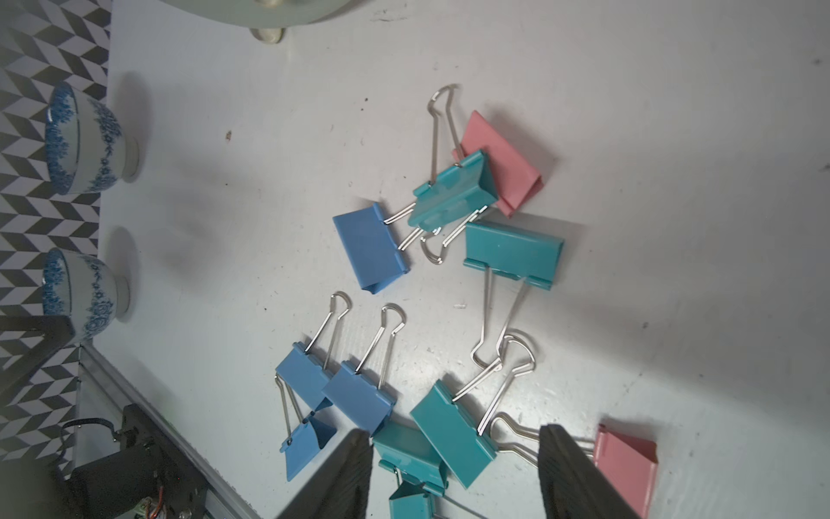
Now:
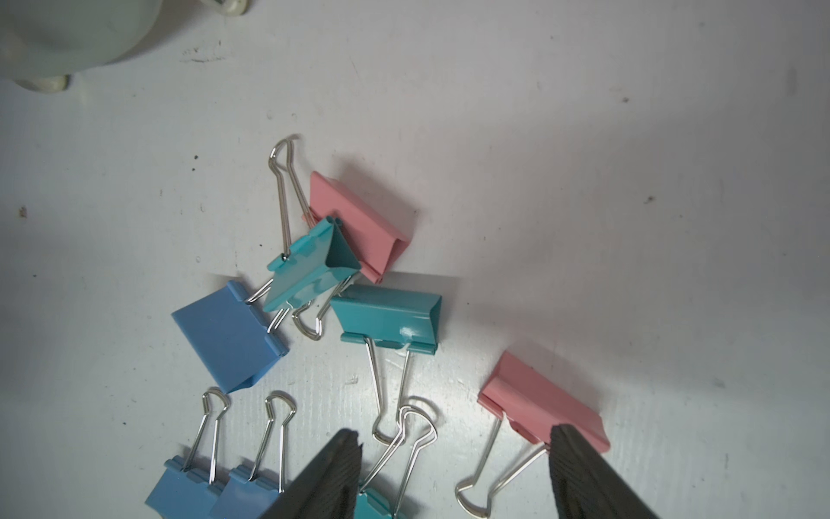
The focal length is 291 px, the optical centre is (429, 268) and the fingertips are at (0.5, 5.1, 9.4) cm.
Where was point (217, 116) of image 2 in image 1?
[390, 66]
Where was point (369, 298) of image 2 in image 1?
[500, 228]
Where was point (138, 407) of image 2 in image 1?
[279, 298]
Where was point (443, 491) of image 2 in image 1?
[528, 422]
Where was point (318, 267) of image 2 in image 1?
[456, 195]
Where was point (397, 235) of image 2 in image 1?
[538, 174]
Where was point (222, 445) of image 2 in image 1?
[337, 341]
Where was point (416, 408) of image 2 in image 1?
[519, 339]
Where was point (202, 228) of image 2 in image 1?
[359, 158]
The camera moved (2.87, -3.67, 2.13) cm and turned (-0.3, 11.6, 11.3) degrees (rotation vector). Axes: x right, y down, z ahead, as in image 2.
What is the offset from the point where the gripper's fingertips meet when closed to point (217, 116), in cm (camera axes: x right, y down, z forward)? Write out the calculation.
In image 1: (390, 66)
Lens distortion: small
Without the rotation = (390, 66) rotated by (0.3, -11.6, -11.3) degrees = (285, 69)
Disparity in x = 285 - 217 = 68 px
Pixels from centre = 285 - 429 = -144 px
Depth = (focal length × move right - pixels from centre × move ahead) / disparity = (291 × 2.87 - (-144) × 2.13) / 68 = (835.17 - (-306.72)) / 68 = 1141.89 / 68 = 16.8 cm
Right of the camera ≈ -12.4 cm
Down from the camera ≈ -8.2 cm
From the fingertips = (right, down, depth) - fingertips = (-12.4, -8.2, 16.8) - (0.5, 5.1, 9.4) = (-12.9, -13.3, 7.4) cm
Would closing now pinch that exact spot? no
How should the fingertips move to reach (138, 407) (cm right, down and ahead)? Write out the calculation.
In image 1: (279, 298)
Lens distortion: small, but non-square pixels can throw off triangulation
Depth by eye ≈ 19.6 cm
Right of the camera ≈ -19.8 cm
Down from the camera ≈ 8.7 cm
From the fingertips = (right, down, depth) - fingertips = (-19.8, 8.7, 19.6) - (0.5, 5.1, 9.4) = (-20.3, 3.6, 10.2) cm
Would closing now pinch that exact spot? no
